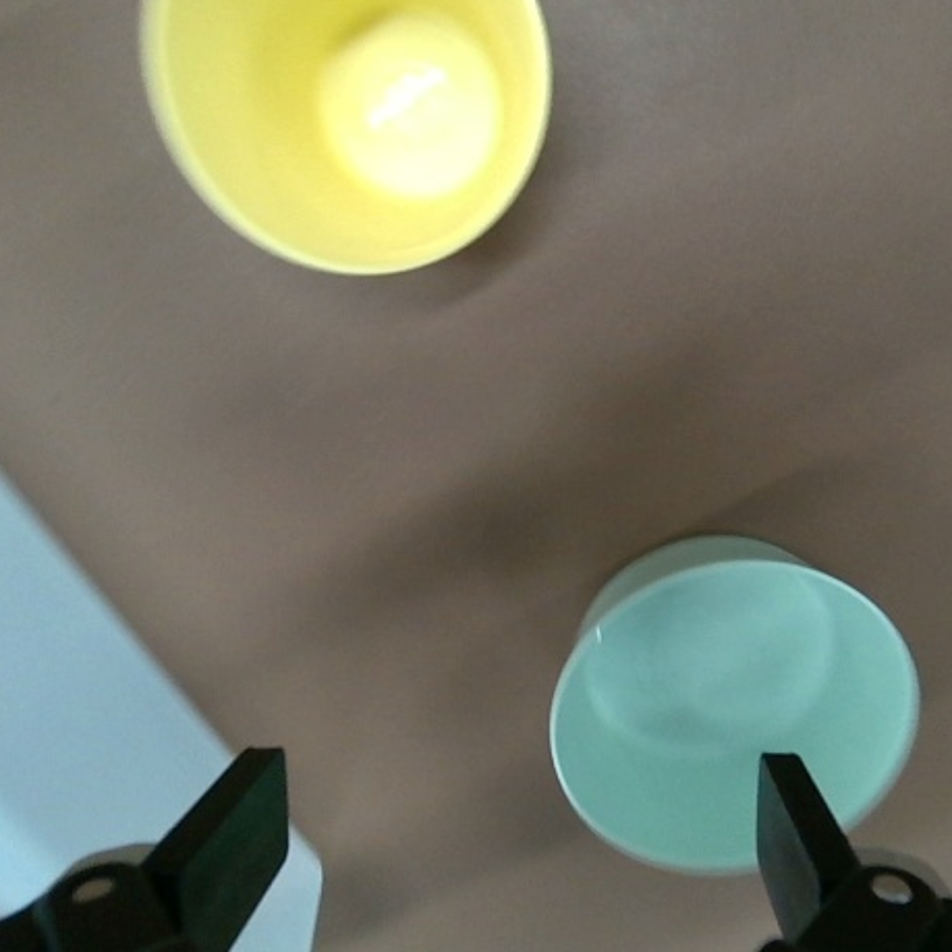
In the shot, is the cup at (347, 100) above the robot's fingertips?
yes
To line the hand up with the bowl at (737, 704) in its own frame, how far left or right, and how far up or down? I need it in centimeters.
right: 7.2 cm and down: 4.4 cm
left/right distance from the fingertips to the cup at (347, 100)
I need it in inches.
left: 2.0 in
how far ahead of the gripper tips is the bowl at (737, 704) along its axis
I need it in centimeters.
approximately 14.4 cm
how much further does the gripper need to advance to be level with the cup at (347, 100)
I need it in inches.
approximately 2.4 in
